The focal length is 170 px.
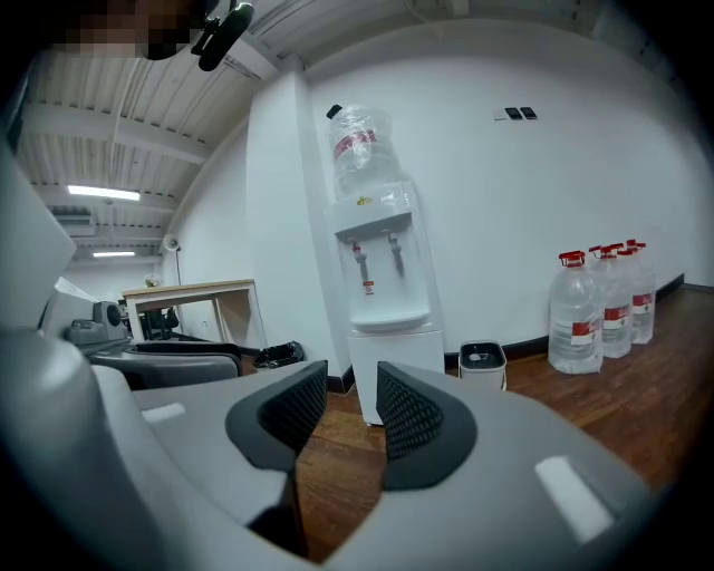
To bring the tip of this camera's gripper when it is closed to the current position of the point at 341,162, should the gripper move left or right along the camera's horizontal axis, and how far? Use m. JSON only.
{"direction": "left", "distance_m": 0.041}

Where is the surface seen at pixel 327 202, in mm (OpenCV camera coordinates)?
(-170, -482, 979)

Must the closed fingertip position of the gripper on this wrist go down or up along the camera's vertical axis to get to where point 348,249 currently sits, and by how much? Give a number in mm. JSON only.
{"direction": "up", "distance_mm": 152}

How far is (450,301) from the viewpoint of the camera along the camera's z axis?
761 mm

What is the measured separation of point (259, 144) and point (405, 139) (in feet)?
3.324

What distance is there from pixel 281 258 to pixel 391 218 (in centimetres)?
64.4

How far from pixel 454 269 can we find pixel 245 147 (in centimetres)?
221.9

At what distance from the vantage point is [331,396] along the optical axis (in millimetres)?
738

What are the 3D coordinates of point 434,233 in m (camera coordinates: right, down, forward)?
(0.399, -0.232, 0.778)

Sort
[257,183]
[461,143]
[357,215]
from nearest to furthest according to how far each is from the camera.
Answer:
[357,215], [461,143], [257,183]

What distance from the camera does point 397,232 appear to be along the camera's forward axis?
47.2 centimetres

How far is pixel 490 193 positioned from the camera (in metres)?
0.650

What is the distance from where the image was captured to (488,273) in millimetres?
686

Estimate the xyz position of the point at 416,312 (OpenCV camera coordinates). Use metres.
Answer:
(0.175, 0.093, 0.452)

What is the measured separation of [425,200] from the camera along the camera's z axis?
0.783 meters

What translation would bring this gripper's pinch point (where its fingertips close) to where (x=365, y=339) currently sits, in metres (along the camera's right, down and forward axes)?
(0.040, 0.134, 0.400)

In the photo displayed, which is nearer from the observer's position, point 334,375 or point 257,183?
point 334,375

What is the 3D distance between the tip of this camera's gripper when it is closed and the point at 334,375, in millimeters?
800

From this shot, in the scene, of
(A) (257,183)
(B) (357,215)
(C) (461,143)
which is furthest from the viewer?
(A) (257,183)

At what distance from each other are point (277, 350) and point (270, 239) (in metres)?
0.627

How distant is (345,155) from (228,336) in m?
2.107

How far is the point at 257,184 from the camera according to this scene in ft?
3.039

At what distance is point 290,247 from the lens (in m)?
0.829

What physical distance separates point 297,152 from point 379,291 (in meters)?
0.906

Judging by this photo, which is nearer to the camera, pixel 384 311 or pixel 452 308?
pixel 384 311

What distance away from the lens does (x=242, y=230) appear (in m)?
1.341

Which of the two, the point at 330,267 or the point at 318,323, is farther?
the point at 330,267
